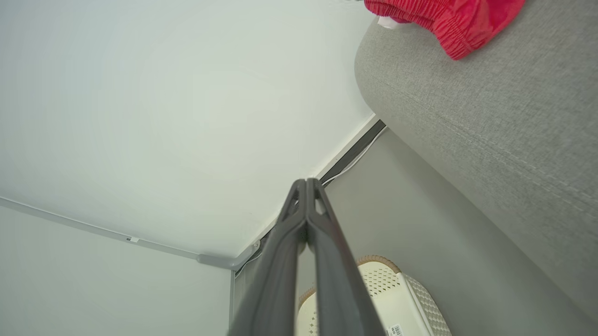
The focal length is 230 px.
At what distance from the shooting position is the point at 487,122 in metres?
0.162

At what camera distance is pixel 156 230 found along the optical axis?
753mm

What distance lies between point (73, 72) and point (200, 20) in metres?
0.287

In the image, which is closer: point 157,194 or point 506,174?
point 506,174

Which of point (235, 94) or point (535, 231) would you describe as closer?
point (535, 231)

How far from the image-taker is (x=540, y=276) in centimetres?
29.8

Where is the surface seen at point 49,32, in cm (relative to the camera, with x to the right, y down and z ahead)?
(-47.3, -25.5, 40.6)

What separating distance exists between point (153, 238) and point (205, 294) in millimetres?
256

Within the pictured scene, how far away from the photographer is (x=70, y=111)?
0.496 meters

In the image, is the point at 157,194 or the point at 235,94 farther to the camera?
the point at 157,194

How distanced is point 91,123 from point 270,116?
416 millimetres

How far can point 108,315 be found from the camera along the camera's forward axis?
1.861 feet

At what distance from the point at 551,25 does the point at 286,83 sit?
46.6 cm

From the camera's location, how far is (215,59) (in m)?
0.490

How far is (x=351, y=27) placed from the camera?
0.497 meters

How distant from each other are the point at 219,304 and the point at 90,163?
572mm

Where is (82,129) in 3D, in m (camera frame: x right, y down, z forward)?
(-0.507, -0.088, 0.524)

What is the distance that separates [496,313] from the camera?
0.319m

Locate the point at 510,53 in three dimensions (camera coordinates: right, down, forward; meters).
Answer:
(0.147, -0.078, 0.154)

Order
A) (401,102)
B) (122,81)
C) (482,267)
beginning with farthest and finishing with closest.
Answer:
(122,81)
(482,267)
(401,102)

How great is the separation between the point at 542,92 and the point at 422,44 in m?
0.133

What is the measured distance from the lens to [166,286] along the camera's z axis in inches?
27.64

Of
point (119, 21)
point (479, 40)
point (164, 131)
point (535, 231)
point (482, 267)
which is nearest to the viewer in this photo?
point (535, 231)
